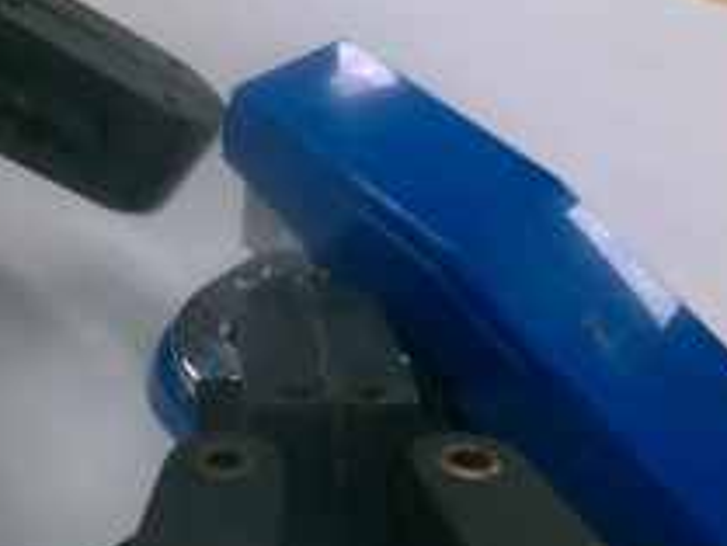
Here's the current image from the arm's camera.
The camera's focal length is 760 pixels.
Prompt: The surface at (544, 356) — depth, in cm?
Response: 8.7 cm

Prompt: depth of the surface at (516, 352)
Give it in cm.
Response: 8.7 cm

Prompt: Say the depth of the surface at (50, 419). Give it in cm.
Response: 12.8 cm

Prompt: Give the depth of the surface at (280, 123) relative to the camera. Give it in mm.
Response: 101 mm

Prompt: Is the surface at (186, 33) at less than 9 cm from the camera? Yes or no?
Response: no

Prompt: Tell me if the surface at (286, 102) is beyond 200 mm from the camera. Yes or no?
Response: no

